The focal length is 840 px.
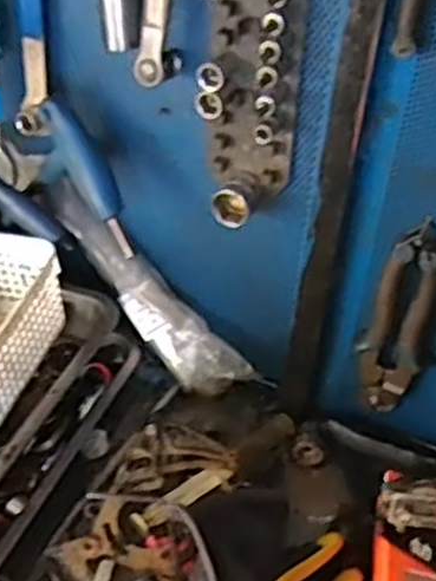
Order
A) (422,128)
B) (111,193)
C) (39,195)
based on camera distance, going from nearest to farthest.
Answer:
(422,128)
(111,193)
(39,195)

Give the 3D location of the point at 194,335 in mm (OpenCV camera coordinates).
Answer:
(-22, 43, 798)

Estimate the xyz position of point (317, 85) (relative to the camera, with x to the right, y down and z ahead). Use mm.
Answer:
(71, -147, 630)

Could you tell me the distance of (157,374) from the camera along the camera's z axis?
34.11 inches

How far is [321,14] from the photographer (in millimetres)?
600

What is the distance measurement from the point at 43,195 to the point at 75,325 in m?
0.124

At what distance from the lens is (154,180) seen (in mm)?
746

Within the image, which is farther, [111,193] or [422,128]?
[111,193]

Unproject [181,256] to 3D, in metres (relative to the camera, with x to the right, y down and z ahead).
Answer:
(-0.034, -0.031, 0.782)

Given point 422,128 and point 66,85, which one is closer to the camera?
point 422,128

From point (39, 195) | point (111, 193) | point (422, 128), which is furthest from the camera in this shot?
point (39, 195)

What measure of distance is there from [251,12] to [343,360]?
31.5 cm

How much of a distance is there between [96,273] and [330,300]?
22.6 centimetres

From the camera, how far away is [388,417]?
0.766 meters

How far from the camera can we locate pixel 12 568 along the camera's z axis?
66.7cm

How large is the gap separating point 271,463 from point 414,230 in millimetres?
253

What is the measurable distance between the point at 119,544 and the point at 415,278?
0.316 meters

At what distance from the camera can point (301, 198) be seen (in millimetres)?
678

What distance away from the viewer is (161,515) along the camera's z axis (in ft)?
2.292

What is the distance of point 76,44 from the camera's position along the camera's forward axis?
27.47 inches

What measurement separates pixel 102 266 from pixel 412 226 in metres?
0.283

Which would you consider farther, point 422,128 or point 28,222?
point 28,222

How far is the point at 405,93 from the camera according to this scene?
603 millimetres
